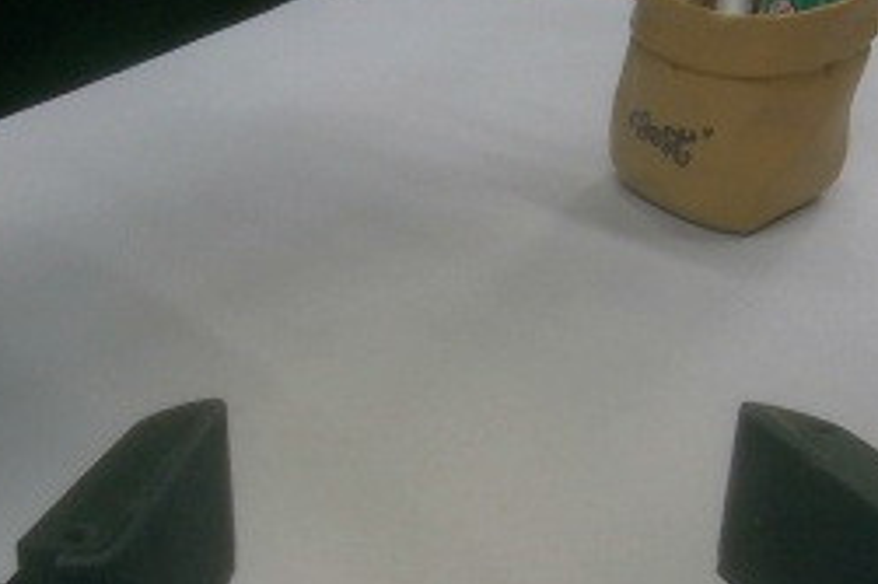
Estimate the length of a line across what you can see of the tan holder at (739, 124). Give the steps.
Real size: about 7.6 cm
Edge pixels: (625, 72), (849, 111)
Apparent size = sqrt((849 - 625)^2 + (111 - 72)^2) = 227 px
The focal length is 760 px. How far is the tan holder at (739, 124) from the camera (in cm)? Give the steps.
Depth = focal length * real size / apparent size = 760 * 7.6 / 227 = 25.4 cm
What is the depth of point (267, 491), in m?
0.217
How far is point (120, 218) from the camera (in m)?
0.348
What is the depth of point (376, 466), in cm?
22.0
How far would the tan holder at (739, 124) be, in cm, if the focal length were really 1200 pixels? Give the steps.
Depth = focal length * real size / apparent size = 1200 * 7.6 / 227 = 40.2 cm
